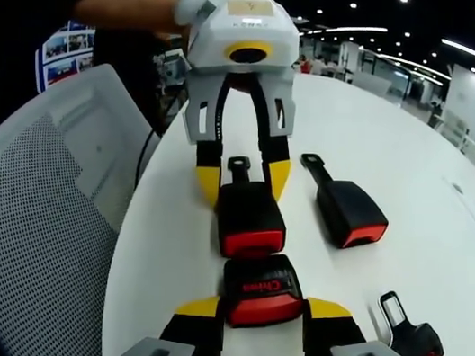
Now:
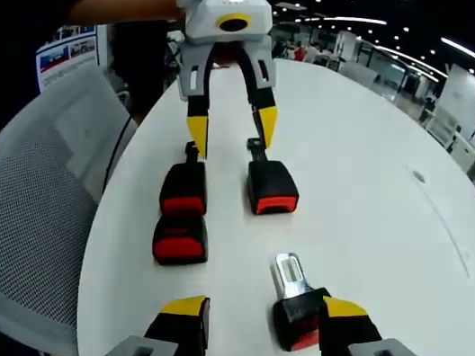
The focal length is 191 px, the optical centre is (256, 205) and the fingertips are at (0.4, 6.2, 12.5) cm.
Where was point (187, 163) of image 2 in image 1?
[235, 184]
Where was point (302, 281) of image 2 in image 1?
[405, 321]
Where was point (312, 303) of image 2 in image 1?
[423, 340]
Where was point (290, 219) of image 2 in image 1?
[374, 250]
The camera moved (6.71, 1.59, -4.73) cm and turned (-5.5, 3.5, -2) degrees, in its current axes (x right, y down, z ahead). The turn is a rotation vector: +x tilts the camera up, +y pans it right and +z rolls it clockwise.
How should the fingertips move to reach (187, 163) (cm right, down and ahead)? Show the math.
Same point in image 1: (235, 184)
Lens distortion: too large to triangulate
Estimated depth ≈ 22.8 cm
Right of the camera ≈ -8.7 cm
Down from the camera ≈ -5.4 cm
Offset = (right, down, depth) − fingertips = (-8.7, -5.4, 22.8) − (0.4, 6.2, 12.5) = (-9.1, -11.6, 10.3) cm
Is that point where the fingertips would close? no
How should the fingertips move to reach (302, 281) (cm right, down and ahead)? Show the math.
Same point in image 1: (405, 321)
Lens distortion: too large to triangulate
Estimated depth ≈ 16.0 cm
Right of the camera ≈ 4.2 cm
Down from the camera ≈ 6.9 cm
Offset = (right, down, depth) − fingertips = (4.2, 6.9, 16.0) − (0.4, 6.2, 12.5) = (3.8, 0.7, 3.5) cm
Is that point where the fingertips would close? no
